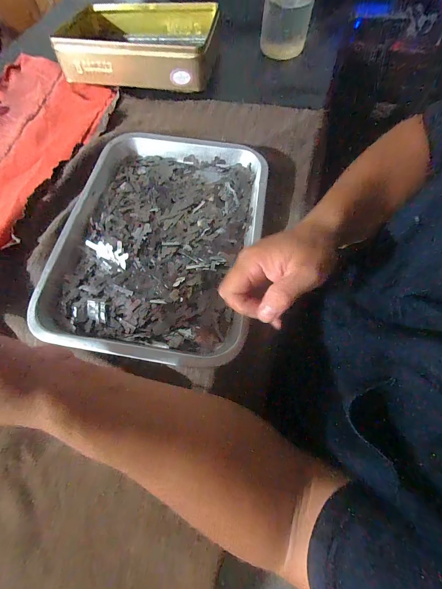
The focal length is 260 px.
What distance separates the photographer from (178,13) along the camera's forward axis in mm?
569

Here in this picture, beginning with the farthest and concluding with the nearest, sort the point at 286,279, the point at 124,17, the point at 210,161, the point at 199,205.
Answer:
the point at 124,17
the point at 210,161
the point at 199,205
the point at 286,279

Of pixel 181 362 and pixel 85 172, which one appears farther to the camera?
pixel 85 172

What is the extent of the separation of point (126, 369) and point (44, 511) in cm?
16.8

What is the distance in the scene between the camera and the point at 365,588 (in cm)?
14.6

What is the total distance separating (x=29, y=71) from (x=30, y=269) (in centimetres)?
50.6

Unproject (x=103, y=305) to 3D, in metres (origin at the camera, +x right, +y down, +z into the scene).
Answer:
(-0.149, 0.015, 0.321)

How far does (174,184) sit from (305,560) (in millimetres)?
464

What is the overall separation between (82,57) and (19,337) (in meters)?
0.53

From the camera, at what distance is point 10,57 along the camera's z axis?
4.166 feet

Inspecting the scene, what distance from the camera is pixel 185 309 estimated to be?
32.5 centimetres

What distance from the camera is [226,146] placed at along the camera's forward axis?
0.43m

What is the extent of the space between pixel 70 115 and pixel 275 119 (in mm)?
397

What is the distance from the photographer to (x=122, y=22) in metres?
0.59

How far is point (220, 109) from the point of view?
501 mm

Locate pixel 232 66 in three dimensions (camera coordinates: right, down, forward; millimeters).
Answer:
(26, -531, 626)

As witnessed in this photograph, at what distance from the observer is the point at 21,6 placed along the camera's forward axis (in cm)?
110.7

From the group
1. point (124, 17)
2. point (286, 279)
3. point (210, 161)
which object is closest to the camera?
point (286, 279)

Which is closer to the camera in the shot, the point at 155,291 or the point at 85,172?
the point at 155,291

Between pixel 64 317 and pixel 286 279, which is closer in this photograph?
pixel 286 279

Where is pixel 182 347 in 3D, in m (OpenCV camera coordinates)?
(-0.047, 0.065, 0.307)

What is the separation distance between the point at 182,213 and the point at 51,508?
398 mm

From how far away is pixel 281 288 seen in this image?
216mm
